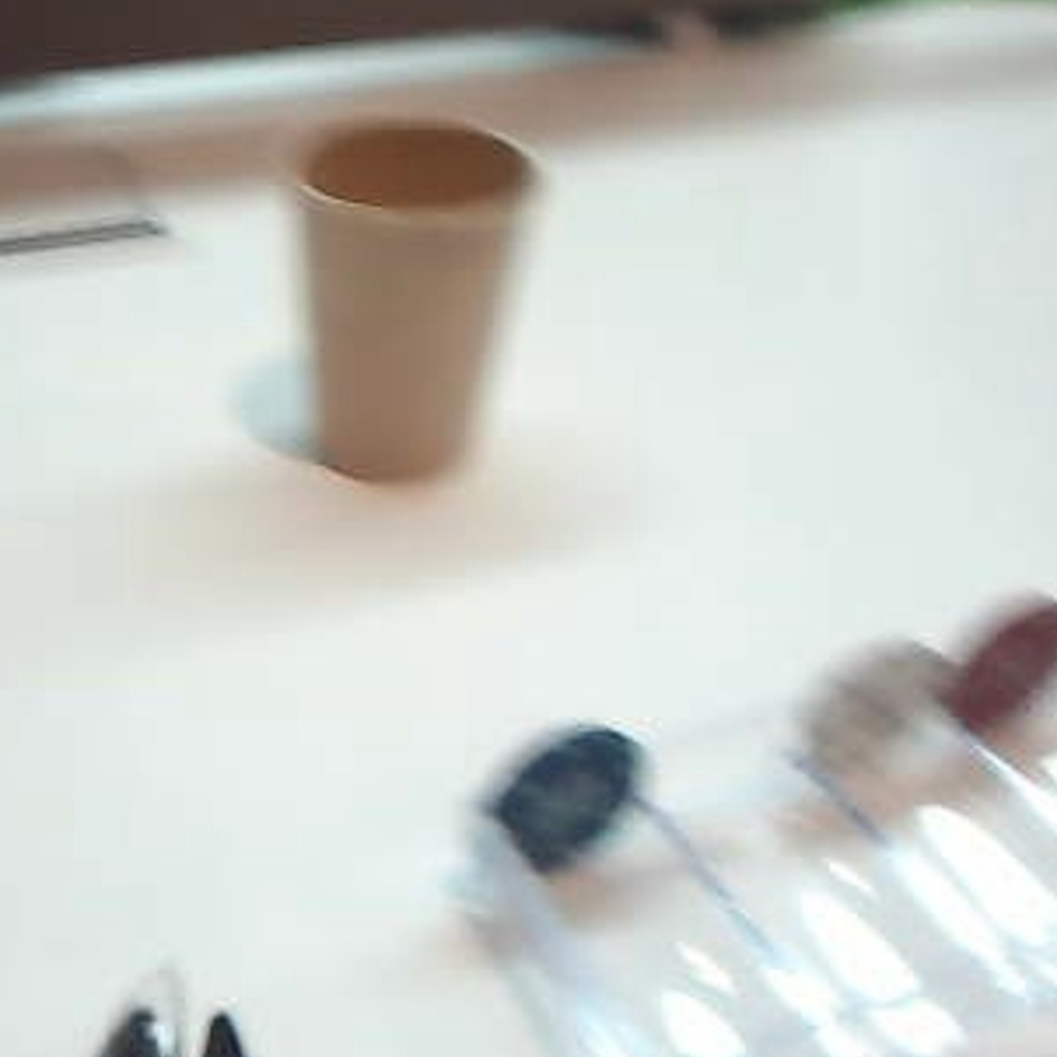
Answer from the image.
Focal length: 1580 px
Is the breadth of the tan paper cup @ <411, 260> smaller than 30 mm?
No.
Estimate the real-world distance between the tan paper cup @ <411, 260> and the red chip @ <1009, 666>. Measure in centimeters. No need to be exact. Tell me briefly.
From the tan paper cup @ <411, 260> to the red chip @ <1009, 666> it is 18 cm.
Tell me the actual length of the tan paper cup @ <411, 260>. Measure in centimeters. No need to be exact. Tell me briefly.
From one end to the other, the tan paper cup @ <411, 260> is roughly 11 cm.
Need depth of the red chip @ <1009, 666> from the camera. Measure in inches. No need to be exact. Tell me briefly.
The red chip @ <1009, 666> is at a depth of 15 in.
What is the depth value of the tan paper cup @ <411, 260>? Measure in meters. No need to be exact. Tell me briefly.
The z-distance from the camera to the tan paper cup @ <411, 260> is 0.42 m.
